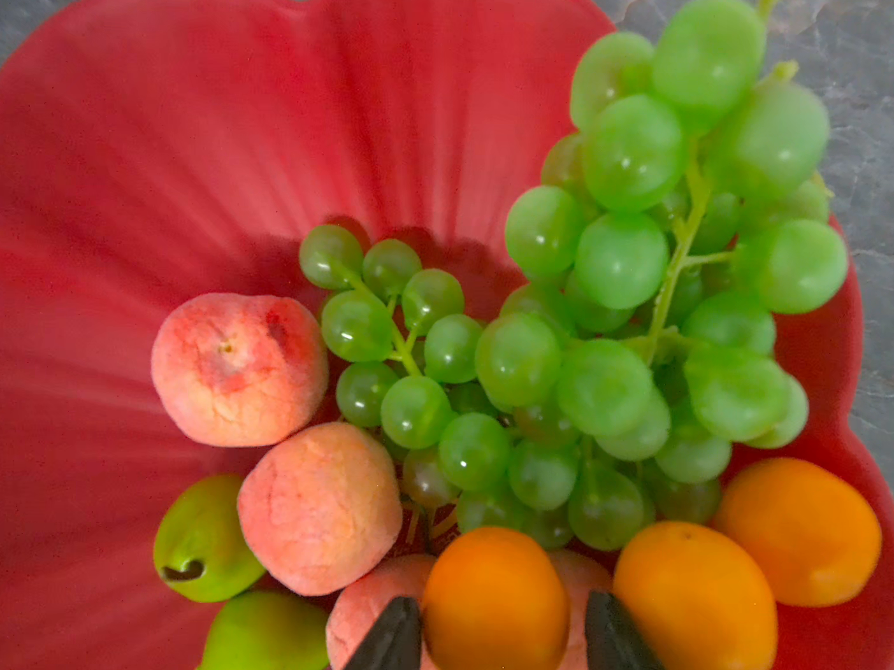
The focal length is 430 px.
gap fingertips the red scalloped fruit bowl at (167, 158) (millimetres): 136
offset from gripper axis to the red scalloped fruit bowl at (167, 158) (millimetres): left by 88, up by 85
